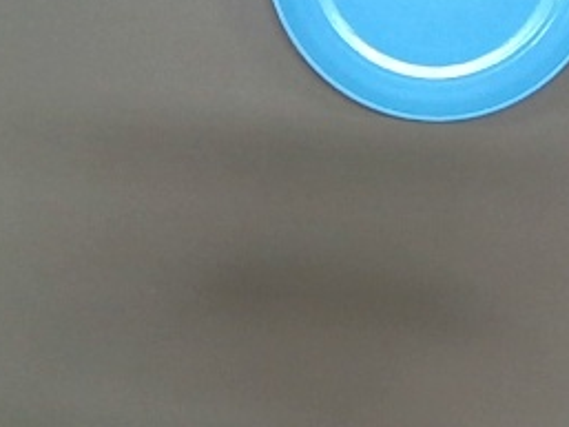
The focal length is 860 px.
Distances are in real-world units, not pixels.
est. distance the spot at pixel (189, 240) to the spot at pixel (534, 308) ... 8.9 inches
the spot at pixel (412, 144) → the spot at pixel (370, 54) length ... 2.5 inches
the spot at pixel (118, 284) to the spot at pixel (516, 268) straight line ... 10.1 inches
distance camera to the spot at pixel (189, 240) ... 21.9 inches
